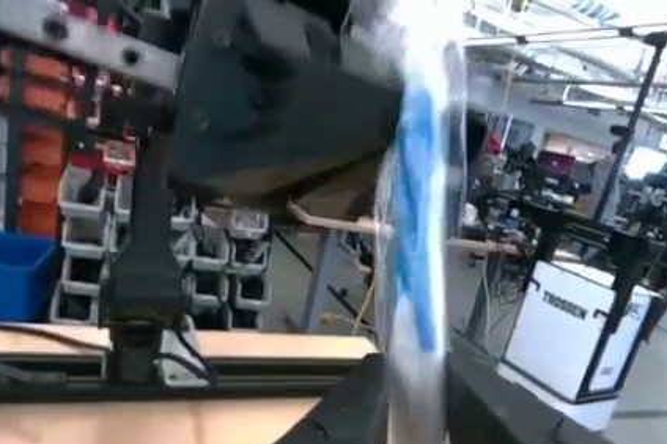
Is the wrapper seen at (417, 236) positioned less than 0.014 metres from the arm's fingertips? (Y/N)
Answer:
N
